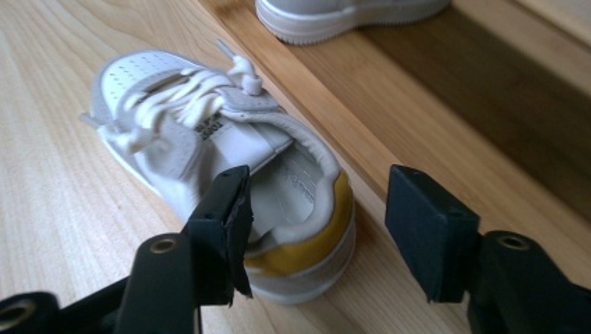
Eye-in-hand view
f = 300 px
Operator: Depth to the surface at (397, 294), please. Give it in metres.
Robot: 0.144 metres
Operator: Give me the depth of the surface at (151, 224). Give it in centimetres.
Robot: 15.5 centimetres
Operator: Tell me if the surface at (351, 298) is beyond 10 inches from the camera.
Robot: no
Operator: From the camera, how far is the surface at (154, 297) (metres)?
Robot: 0.053 metres
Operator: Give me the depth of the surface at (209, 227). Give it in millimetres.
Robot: 69 millimetres
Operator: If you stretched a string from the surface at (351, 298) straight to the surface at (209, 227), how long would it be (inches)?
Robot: 3.9 inches
